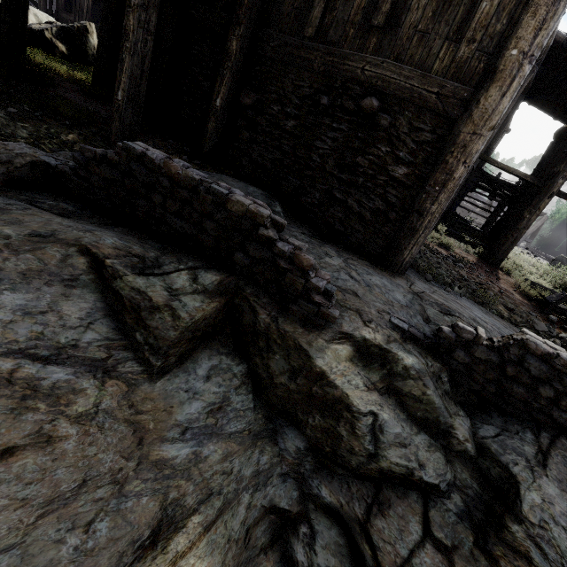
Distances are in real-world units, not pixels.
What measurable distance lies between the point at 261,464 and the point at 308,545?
1028 millimetres

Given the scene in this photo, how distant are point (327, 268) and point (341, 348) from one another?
1.55 meters

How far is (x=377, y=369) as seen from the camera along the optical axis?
3180 mm

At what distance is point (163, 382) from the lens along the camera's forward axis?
2.54m

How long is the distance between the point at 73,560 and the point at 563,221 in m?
47.2

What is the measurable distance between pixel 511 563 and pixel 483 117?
5260 mm

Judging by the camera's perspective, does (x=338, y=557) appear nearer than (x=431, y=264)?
Yes

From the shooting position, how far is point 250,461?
277cm

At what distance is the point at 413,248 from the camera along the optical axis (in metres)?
4.96

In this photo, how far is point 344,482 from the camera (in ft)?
10.2

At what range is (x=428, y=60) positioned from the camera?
4402 mm

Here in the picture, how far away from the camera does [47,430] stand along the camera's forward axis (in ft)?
6.22

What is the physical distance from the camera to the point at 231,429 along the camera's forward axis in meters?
2.76

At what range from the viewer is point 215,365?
2.98 metres

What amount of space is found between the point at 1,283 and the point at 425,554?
4.33 meters

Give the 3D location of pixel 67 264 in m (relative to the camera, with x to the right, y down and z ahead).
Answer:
(-1.84, -0.16, 2.42)

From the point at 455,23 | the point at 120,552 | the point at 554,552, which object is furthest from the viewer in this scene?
the point at 455,23

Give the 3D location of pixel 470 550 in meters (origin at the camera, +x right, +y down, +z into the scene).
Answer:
(1.79, 2.55, 2.71)

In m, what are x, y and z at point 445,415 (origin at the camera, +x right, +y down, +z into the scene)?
(1.75, 1.42, 3.07)

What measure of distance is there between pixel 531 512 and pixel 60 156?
6828 mm

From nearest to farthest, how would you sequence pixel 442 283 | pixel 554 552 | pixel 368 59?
pixel 554 552, pixel 368 59, pixel 442 283
